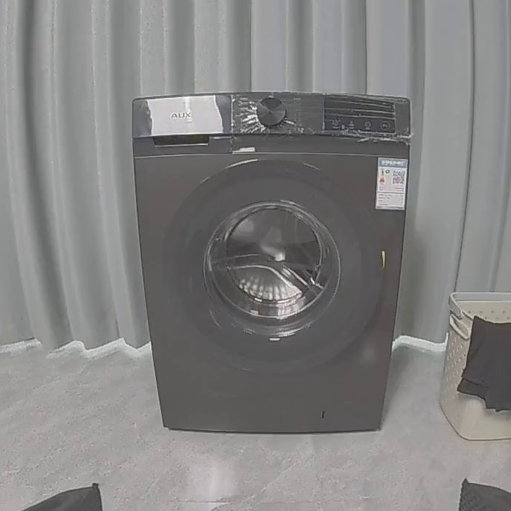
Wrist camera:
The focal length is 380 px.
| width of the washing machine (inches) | 23 |
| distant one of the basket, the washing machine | basket |
